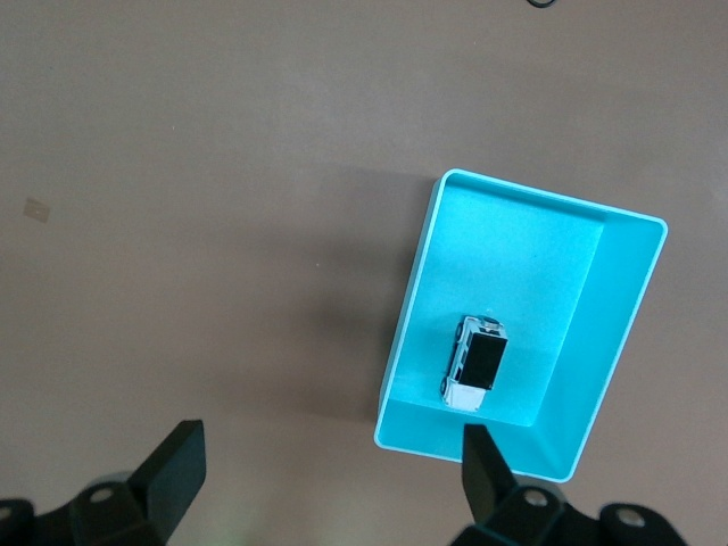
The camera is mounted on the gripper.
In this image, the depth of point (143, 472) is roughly 4.6 inches.
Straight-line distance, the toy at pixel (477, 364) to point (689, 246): 12.3 inches.
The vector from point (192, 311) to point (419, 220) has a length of 12.4 inches.
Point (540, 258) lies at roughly 21.9 inches from the camera.
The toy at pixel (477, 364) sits 21.1 inches from the camera.
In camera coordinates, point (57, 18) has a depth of 19.4 inches.
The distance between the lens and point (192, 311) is 22.5 inches.
